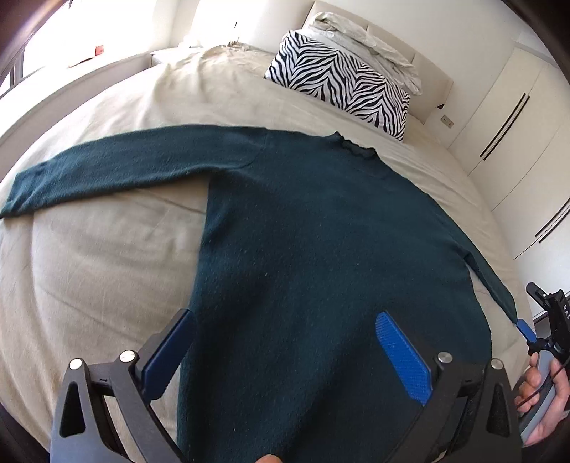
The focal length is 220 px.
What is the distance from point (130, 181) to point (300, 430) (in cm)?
28.9

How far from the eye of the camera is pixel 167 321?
0.14 meters

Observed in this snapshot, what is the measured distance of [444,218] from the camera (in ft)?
1.34

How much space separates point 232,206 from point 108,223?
13.4 centimetres

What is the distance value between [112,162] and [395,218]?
430mm

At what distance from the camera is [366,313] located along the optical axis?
206 millimetres

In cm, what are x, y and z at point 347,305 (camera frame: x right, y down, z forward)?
(6.3, 6.1, 20.5)

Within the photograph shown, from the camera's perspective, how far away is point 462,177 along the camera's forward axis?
0.79 meters

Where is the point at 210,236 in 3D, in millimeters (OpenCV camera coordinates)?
(-69, -7, 194)

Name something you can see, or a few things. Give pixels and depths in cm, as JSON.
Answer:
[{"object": "zebra-print pillow", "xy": [342, 89], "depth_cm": 63.3}, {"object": "beige bed", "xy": [107, 267], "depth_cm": 13.9}, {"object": "dark teal sweater", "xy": [321, 249], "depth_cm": 23.3}]

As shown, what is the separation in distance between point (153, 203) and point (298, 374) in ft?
0.69

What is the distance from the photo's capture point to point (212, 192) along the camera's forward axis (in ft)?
0.73

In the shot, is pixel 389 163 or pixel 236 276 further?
pixel 389 163

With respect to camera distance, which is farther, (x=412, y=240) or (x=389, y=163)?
(x=389, y=163)

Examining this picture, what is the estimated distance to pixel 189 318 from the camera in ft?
0.32

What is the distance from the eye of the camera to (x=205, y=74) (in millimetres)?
476

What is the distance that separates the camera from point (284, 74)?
0.62 meters

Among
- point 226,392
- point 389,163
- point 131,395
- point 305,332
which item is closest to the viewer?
point 131,395
